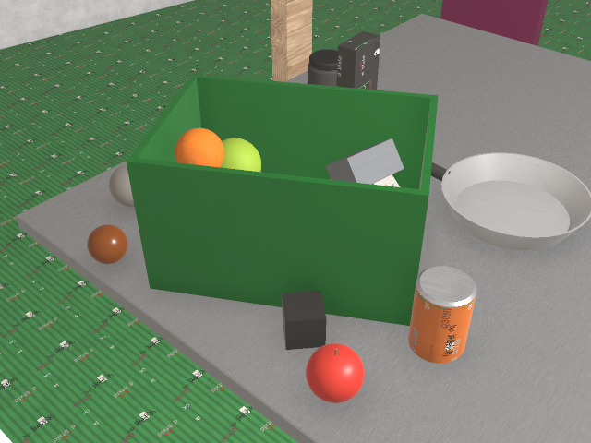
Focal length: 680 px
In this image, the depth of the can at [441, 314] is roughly 0.82 m.
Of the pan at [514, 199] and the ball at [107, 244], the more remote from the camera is the pan.
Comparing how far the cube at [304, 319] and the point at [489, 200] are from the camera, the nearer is the cube at [304, 319].
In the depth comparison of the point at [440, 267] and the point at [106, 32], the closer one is the point at [440, 267].
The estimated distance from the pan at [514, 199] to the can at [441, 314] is 0.42 m.
